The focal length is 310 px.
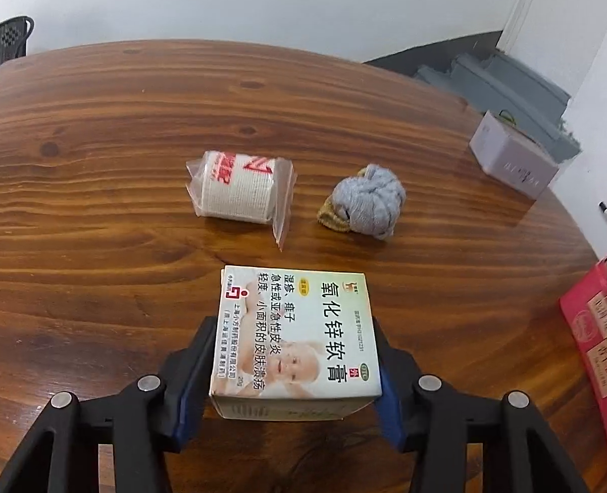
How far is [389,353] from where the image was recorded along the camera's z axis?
0.093m

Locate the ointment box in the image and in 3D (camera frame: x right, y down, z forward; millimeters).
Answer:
(295, 337), at (-2, 28, 92)

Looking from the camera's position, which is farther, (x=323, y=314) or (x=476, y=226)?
(x=476, y=226)

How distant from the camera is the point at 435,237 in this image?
217 mm

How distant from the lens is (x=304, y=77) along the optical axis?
0.369 metres

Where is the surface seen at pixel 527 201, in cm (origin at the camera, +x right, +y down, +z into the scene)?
(29.2, -5.7, 32.4)

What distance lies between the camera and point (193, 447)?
98 mm

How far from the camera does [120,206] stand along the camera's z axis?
164 millimetres

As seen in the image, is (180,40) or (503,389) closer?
(503,389)

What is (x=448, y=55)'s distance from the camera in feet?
4.829

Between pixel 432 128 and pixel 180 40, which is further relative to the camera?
pixel 180 40

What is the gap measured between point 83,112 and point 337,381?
307 millimetres

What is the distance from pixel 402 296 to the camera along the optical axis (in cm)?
17.3

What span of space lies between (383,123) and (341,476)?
33.5cm

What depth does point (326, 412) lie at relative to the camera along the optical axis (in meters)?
0.098

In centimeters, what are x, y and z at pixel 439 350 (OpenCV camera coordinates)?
(7.5, 5.8, 15.4)

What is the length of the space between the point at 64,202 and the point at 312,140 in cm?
20.3

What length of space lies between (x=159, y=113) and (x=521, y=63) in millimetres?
1957
